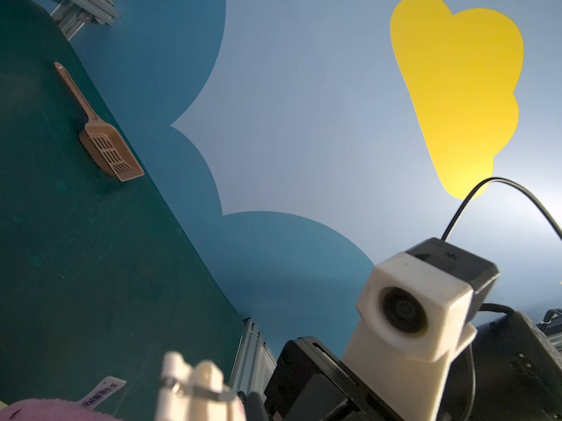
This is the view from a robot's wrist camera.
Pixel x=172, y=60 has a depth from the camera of fifty-six centimetres.
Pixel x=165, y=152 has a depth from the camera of sixty centimetres.
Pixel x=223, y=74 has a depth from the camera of fifty-seven centimetres.
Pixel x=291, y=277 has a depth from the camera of sixty-six centimetres.
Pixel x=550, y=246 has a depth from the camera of sixty-three centimetres.
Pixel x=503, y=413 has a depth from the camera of eighteen centimetres.
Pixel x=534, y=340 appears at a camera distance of eighteen centimetres.
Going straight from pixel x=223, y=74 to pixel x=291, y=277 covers forty-three centimetres.
